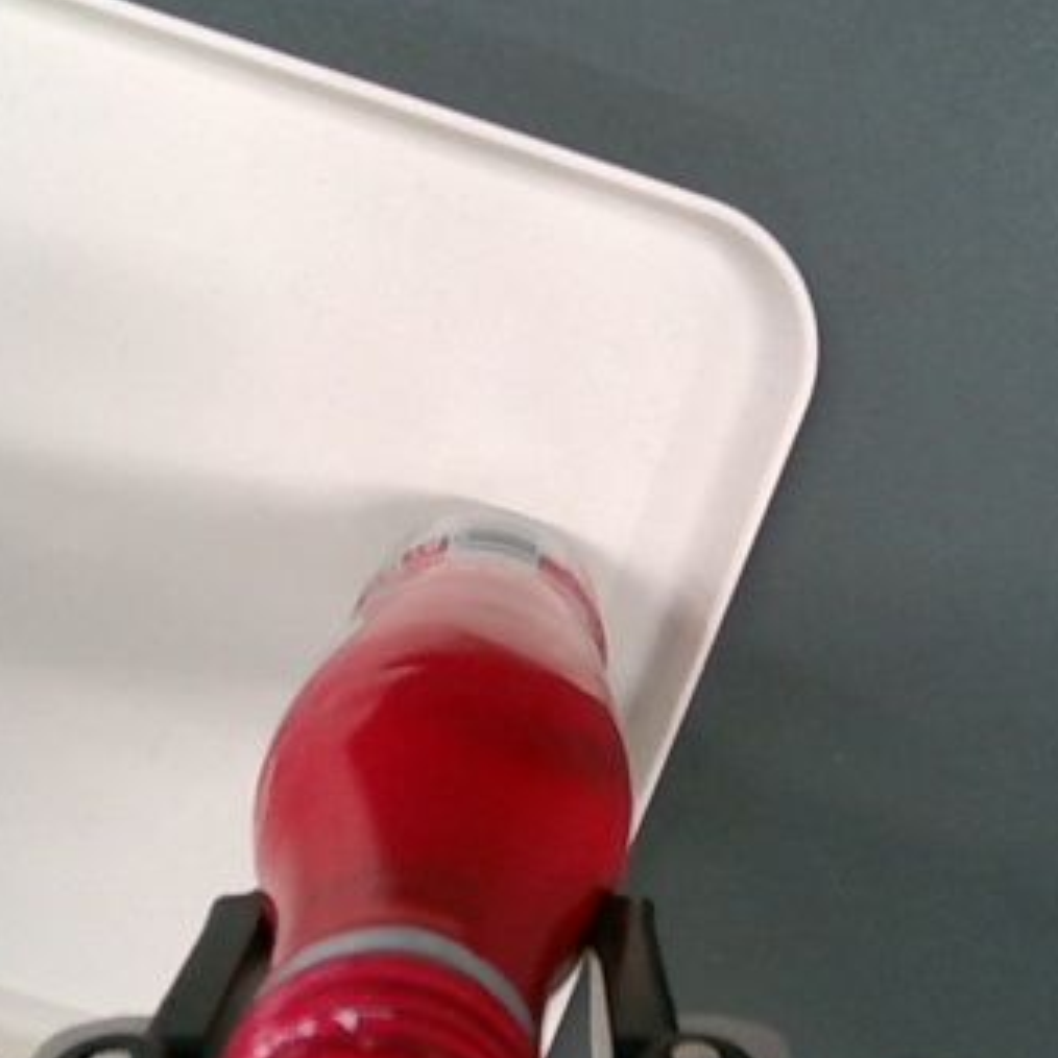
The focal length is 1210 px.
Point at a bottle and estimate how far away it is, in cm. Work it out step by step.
Pixel: (449, 780)
Endpoints: (265, 887), (579, 945)
Span in the image = √((579 − 265)² + (945 − 887)²) = 319 px
Actual span ≈ 3.5 cm
Distance = focal length × actual span / span in the image = 1210 × 3.5 / 319 = 13.3 cm
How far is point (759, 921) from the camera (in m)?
0.32
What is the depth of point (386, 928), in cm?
11.1
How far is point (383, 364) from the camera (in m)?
0.28
